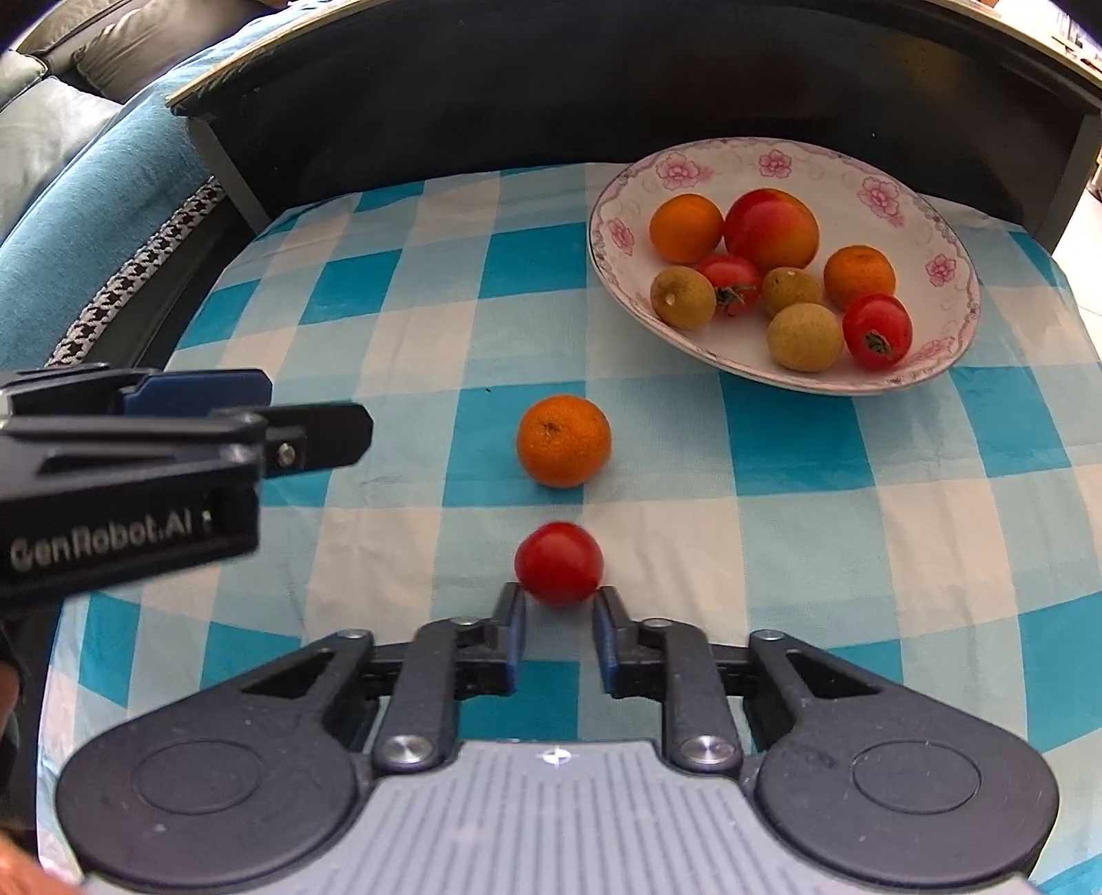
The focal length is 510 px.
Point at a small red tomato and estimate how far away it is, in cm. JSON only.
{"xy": [560, 562], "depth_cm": 13.8}
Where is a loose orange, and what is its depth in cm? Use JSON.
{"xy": [563, 441], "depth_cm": 17.0}
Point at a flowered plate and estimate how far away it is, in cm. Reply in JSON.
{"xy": [689, 162], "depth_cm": 23.4}
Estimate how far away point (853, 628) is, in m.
0.15
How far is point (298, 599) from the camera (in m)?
0.19
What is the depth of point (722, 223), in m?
0.20
